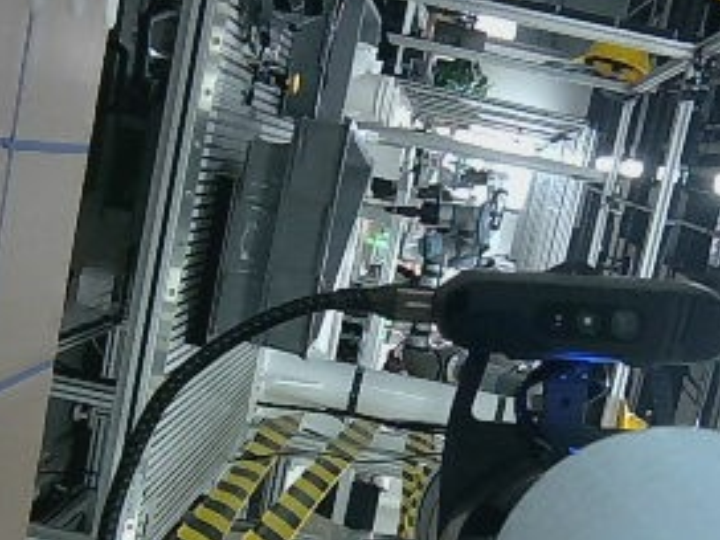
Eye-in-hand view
Estimate the distance between the camera and the spot at (318, 115). Measure in metres. Roughly is fine.
~2.4 m
how far away is the spot at (303, 173) from the spot at (165, 99)
Measure in metres. Roughly is fine.
~0.3 m
Please tell me whether the spot at (594, 477) or the spot at (234, 88) is farther from the camera.
the spot at (234, 88)
Estimate depth: the spot at (536, 506). Measure in metres. Roughly is fine.
~0.2 m
